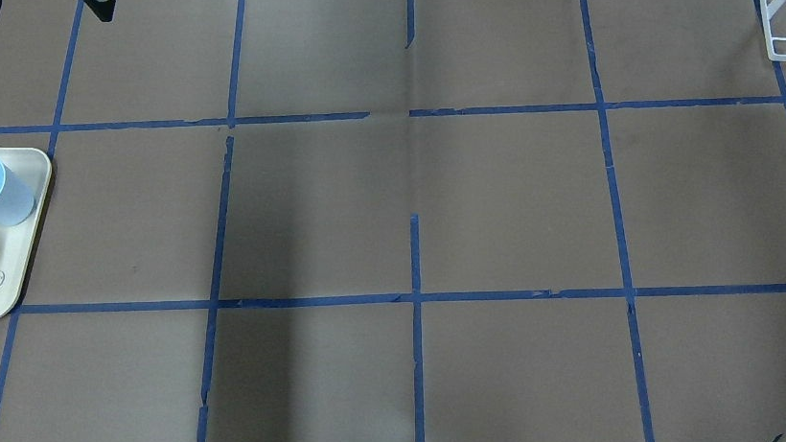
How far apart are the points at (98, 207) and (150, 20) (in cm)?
28.1
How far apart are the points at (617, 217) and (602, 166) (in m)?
0.07
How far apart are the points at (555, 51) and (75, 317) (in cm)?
69.3
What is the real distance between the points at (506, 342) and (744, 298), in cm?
27.8
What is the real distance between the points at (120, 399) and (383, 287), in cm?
32.1
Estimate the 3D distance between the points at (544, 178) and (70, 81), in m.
0.66
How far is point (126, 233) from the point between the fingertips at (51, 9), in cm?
38.8
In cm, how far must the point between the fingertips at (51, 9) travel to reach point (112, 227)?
38.9
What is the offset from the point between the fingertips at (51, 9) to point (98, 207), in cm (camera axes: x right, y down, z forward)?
-11.0, 19.7, 32.8
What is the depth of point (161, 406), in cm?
75.0
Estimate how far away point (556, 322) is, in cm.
76.7
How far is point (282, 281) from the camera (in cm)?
80.0
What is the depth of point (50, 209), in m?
0.86
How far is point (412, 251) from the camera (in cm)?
80.5
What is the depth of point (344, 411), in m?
0.74
